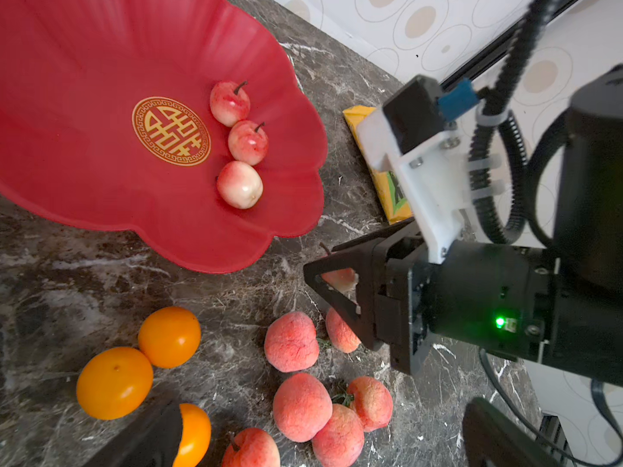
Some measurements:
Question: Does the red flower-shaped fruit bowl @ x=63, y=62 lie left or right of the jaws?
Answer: Left

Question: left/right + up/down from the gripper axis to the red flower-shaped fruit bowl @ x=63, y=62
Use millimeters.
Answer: Left by 172 millimeters / up by 105 millimeters

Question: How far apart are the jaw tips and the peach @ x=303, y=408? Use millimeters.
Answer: 115 millimeters

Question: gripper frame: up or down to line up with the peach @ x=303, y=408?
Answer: Down

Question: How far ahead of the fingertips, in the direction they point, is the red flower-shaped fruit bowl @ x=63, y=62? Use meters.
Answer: 0.165 meters

